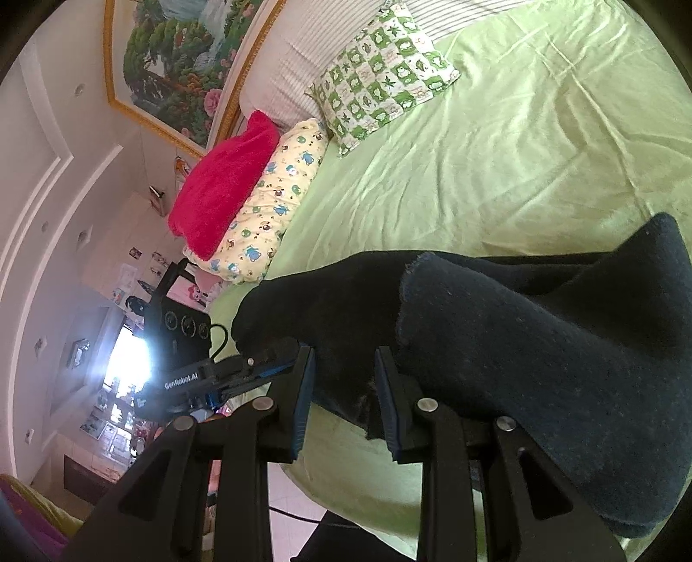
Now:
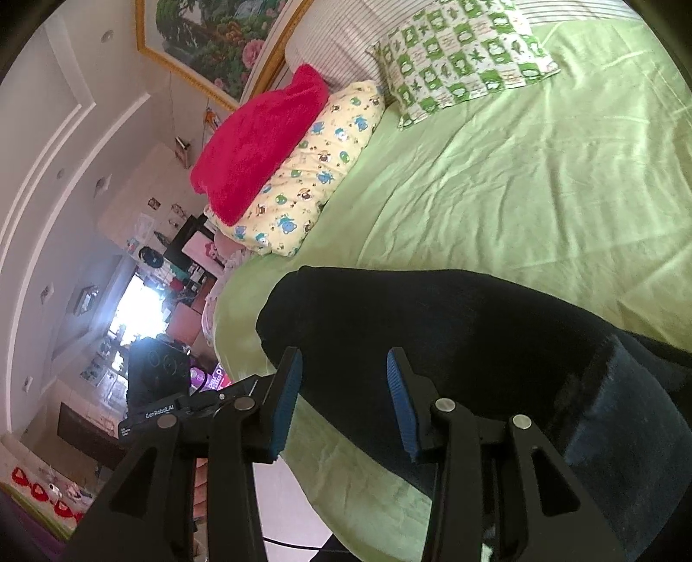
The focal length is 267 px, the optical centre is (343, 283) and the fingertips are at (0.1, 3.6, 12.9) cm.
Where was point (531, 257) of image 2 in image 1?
[417, 232]
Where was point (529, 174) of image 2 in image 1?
[421, 172]
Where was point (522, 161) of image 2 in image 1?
[418, 163]
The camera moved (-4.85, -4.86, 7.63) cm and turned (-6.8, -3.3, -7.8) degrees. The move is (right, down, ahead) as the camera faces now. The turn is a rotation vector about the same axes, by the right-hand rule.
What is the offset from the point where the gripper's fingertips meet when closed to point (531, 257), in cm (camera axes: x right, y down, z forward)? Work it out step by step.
Same point in image 1: (417, 232)
Lens distortion: too large to triangulate
Estimated depth ≈ 16.7 cm
Right of the camera ≈ 14.5 cm
Down from the camera ≈ -2.1 cm
Offset = (right, down, depth) − fingertips = (14.5, -2.1, 16.7) − (0.1, 3.6, 12.9) = (14.4, -5.7, 3.8) cm
If I closed now, would that point be between the fingertips? no
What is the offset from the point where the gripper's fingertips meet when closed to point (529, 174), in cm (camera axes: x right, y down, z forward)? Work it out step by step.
Same point in image 1: (421, 172)
Lens distortion: too large to triangulate
Estimated depth ≈ 19.7 cm
Right of the camera ≈ 18.2 cm
Down from the camera ≈ -10.8 cm
Offset = (right, down, depth) − fingertips = (18.2, -10.8, 19.7) − (0.1, 3.6, 12.9) = (18.1, -14.4, 6.8) cm
If I closed now, would that point be between the fingertips? no
